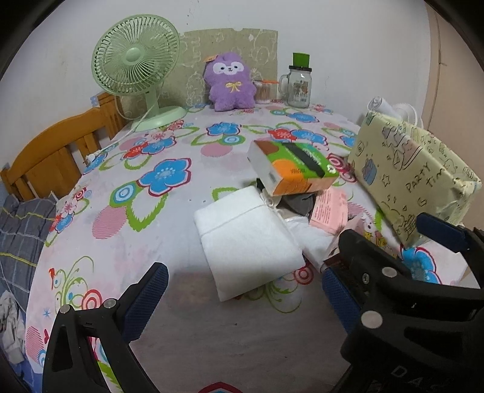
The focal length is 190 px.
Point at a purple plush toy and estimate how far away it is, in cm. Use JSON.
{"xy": [227, 77], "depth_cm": 42.1}
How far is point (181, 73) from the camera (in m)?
0.461
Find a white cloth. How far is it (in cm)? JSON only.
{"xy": [249, 247], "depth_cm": 13.6}
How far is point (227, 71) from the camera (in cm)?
41.8
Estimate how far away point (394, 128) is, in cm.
13.8
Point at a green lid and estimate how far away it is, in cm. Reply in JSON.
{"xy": [299, 59], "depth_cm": 39.4}
